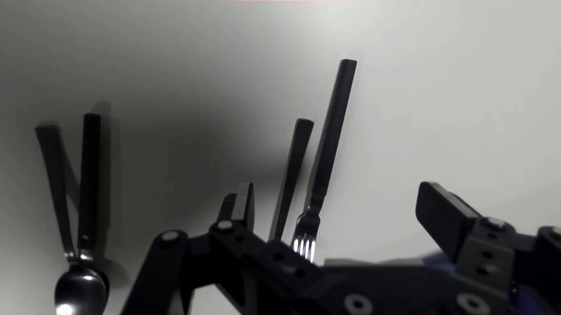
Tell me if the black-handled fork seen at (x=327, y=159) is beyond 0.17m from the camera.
yes

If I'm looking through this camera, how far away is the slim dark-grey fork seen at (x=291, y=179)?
That's 25.9cm.

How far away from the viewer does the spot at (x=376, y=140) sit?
Approximately 25.9cm.

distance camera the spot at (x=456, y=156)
I'd estimate 27.5cm.

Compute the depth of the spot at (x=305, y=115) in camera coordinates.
That's 24.4cm.

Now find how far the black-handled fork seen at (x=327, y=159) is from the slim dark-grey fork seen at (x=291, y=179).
I get 3.5cm.

